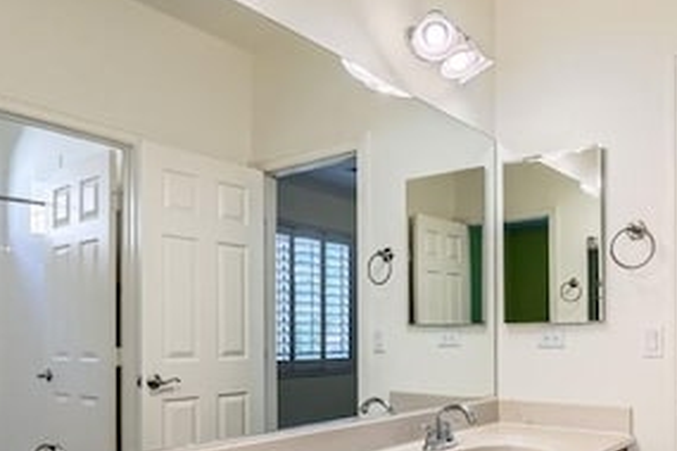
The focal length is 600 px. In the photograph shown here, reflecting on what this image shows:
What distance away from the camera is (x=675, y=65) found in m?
2.03

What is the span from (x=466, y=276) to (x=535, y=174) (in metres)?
0.48

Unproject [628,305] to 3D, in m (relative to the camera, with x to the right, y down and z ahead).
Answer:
(1.04, 0.28, 1.98)

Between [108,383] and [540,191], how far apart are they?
5.51ft

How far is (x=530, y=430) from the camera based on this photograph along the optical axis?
6.68 ft

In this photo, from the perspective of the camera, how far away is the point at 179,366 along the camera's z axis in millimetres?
1461

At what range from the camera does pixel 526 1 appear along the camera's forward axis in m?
2.49

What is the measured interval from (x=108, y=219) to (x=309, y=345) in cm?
64

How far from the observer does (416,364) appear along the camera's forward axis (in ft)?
6.65

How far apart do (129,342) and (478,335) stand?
1.35 metres

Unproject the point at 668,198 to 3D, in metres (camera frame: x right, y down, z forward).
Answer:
(1.13, -0.09, 1.93)

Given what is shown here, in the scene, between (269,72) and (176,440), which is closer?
(176,440)

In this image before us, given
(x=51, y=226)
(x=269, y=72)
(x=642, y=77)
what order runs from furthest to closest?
1. (x=642, y=77)
2. (x=269, y=72)
3. (x=51, y=226)

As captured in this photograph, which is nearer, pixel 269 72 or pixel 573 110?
pixel 269 72

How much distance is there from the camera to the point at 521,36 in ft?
8.14

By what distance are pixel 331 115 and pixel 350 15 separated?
1.08 ft

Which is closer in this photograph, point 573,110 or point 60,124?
point 60,124

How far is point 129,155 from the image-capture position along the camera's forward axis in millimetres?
1452

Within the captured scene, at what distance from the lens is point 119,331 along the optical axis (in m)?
1.41

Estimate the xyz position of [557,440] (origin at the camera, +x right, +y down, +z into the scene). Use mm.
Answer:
(748, 731, 1858)

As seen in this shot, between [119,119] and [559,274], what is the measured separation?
155 cm

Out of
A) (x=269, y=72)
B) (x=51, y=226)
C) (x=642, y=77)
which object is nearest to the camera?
(x=51, y=226)

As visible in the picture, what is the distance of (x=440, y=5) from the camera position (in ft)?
7.62
